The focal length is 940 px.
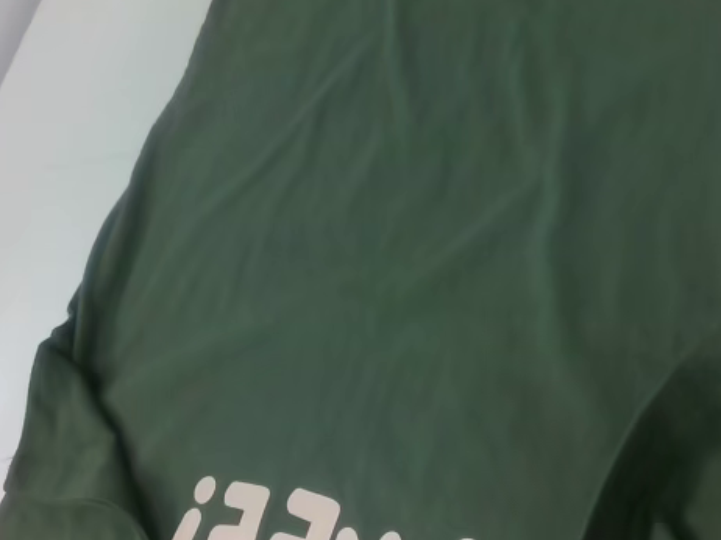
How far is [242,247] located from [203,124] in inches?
4.83

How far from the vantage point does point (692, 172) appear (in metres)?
0.358

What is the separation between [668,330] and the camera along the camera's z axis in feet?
1.092

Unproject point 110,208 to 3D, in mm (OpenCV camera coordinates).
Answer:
(-164, -40, 628)

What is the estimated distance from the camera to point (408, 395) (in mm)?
394

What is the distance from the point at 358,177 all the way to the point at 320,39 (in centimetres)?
12.2

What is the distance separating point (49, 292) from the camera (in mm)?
629

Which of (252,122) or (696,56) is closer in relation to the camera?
(696,56)

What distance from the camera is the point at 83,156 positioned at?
2.260 ft

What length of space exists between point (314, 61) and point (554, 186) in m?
0.211

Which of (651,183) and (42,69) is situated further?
(42,69)

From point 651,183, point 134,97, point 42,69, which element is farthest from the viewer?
point 42,69

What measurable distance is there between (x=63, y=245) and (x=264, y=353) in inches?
9.69

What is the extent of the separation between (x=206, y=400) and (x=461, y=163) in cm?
17.2

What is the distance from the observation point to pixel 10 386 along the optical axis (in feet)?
1.979

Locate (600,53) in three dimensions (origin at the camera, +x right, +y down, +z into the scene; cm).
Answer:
(10.5, -9.5, 41.8)

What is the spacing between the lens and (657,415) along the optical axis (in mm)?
296

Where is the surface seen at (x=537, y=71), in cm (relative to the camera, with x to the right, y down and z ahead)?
(8.1, -9.1, 43.6)

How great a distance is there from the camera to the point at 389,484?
1.241 ft

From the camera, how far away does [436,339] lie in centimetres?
39.8

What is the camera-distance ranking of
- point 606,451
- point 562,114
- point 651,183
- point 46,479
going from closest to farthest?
1. point 606,451
2. point 651,183
3. point 562,114
4. point 46,479

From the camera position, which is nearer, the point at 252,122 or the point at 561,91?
the point at 561,91

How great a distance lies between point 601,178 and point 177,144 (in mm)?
313
